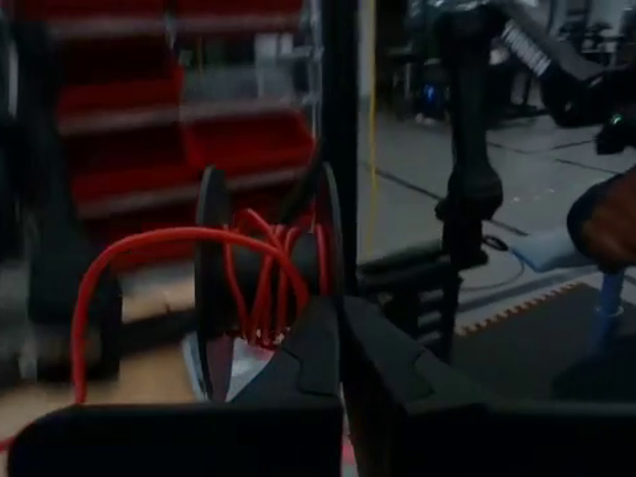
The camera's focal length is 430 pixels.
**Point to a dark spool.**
column 212, row 286

